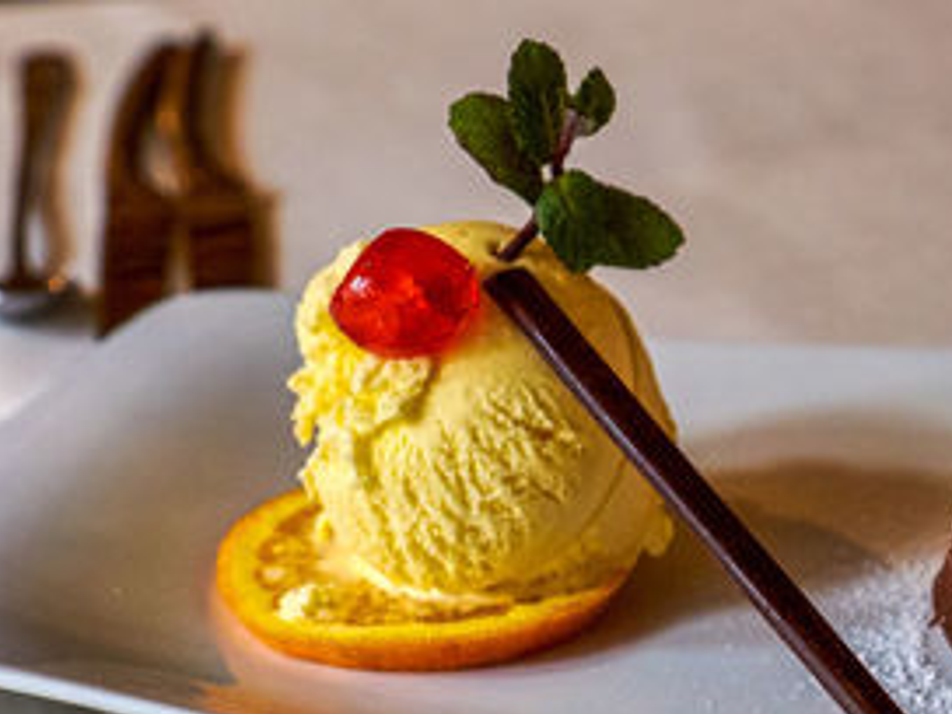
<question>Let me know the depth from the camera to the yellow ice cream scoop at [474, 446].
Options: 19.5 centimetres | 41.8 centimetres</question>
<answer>41.8 centimetres</answer>
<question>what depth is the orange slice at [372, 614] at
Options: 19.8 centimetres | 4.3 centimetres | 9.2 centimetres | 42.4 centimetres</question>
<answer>42.4 centimetres</answer>
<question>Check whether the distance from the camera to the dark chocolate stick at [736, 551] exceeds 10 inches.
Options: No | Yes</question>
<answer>Yes</answer>
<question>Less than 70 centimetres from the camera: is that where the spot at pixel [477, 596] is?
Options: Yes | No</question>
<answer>Yes</answer>
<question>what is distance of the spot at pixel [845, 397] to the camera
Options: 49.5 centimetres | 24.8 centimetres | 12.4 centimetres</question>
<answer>49.5 centimetres</answer>
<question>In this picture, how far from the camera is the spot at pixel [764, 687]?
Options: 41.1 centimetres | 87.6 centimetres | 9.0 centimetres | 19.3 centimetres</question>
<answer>41.1 centimetres</answer>
